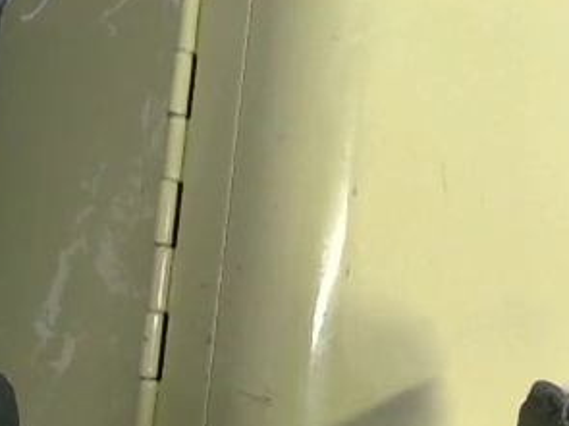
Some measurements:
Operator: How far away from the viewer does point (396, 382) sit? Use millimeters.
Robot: 153 millimeters
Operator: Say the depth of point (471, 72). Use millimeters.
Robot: 172 millimeters
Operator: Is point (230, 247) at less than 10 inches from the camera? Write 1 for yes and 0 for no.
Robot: 1
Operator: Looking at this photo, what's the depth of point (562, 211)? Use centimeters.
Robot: 19.5 centimeters
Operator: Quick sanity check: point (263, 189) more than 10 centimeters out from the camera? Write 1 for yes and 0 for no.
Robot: 1
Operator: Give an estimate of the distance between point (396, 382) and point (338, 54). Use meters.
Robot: 0.060 meters
